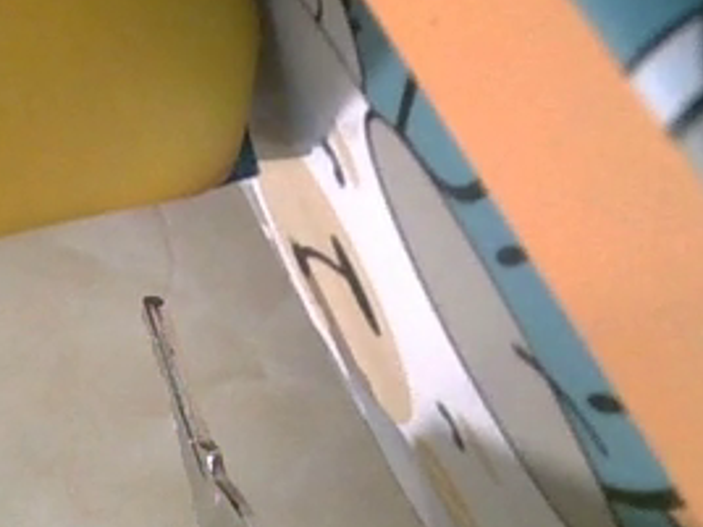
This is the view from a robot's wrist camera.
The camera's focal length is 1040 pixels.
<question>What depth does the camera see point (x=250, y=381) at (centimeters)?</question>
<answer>12.1 centimeters.</answer>
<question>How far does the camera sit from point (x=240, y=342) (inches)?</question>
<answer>It's roughly 4.8 inches from the lens.</answer>
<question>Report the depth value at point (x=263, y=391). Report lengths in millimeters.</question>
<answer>121 millimeters.</answer>
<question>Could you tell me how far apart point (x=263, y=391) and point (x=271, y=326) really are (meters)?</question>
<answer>~0.008 meters</answer>
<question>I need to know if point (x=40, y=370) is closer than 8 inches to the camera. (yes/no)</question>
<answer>Yes.</answer>
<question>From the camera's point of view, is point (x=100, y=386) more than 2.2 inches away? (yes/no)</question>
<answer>Yes.</answer>
